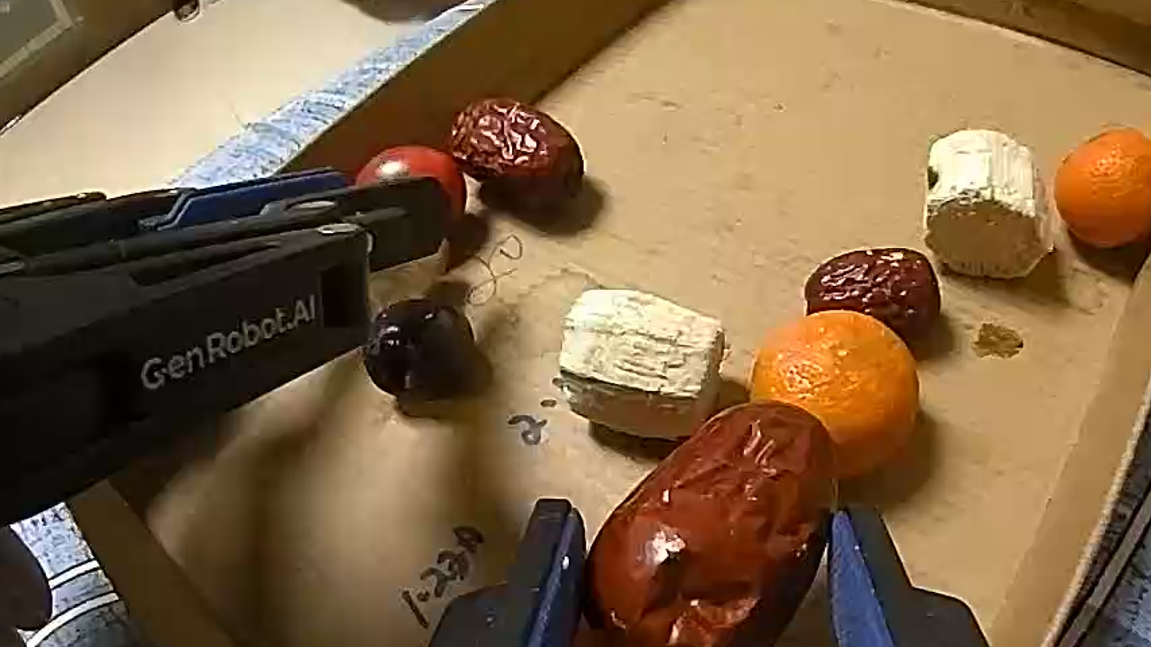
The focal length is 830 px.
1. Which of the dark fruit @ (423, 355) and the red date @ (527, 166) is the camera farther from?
The red date, I'd say.
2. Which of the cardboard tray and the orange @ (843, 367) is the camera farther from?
The cardboard tray, I'd say.
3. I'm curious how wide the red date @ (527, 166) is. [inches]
Approximately 1 inch.
